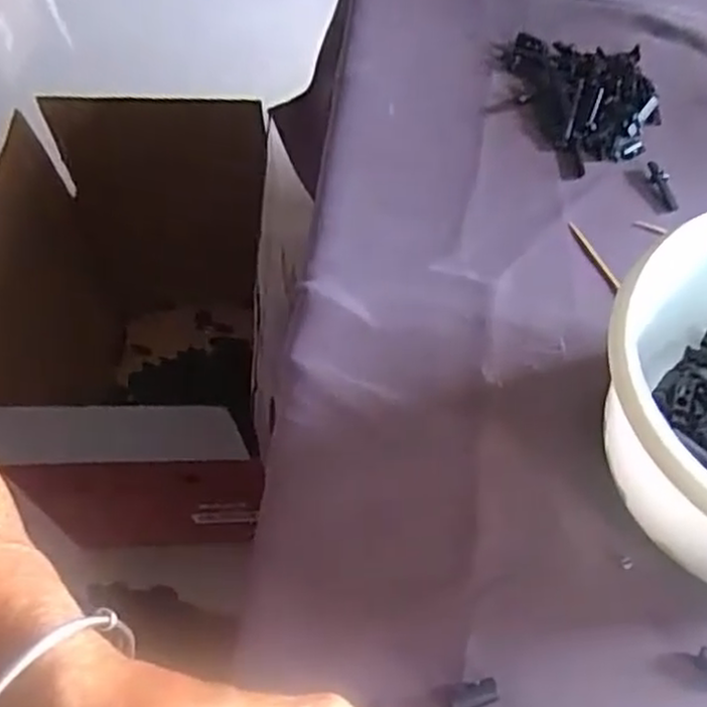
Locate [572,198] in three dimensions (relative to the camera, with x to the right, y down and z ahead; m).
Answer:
(0.121, -0.084, 0.407)

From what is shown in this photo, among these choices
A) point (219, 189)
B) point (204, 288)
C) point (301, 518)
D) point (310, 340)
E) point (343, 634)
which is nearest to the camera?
point (343, 634)

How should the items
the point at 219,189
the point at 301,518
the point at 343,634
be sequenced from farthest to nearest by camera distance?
the point at 219,189 → the point at 301,518 → the point at 343,634

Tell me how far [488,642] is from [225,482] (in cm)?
51.5

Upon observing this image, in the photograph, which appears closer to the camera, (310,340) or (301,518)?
(301,518)

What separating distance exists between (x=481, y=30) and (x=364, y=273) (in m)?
0.218

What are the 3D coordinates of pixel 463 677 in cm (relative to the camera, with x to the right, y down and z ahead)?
(4.1, 12.1, 26.3)

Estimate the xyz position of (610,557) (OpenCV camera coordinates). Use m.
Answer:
(0.105, 0.083, 0.285)

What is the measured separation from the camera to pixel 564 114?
433mm

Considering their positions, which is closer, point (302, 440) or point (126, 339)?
point (302, 440)

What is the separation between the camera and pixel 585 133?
42.7 centimetres

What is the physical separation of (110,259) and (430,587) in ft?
2.544

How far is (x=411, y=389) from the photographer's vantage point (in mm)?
341

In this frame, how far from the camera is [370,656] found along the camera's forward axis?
27.1cm

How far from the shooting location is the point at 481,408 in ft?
1.091

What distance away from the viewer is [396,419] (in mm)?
332

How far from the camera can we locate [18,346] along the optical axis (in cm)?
100.0

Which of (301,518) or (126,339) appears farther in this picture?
(126,339)

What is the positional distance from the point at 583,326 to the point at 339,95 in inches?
8.21

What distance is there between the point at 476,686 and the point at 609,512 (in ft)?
0.300

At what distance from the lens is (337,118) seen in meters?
0.455

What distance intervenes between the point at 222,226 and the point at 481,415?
658mm

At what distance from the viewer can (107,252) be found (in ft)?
3.141
